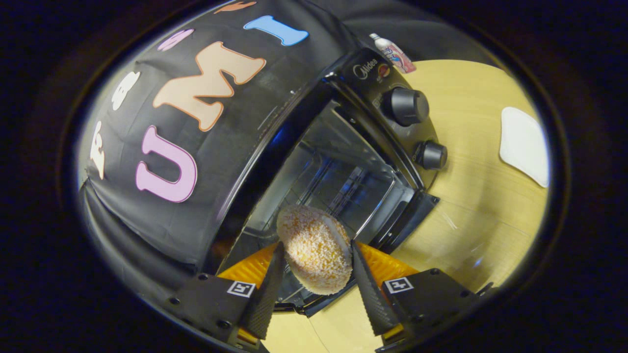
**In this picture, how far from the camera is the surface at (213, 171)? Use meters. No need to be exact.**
0.50 m.

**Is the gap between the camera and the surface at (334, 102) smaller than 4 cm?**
No.

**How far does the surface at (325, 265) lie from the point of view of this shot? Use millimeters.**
104 mm.

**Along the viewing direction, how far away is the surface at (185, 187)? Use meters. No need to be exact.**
0.46 m.

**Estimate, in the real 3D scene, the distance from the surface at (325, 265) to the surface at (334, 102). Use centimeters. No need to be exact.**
12 cm.

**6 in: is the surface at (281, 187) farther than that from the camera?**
Yes.

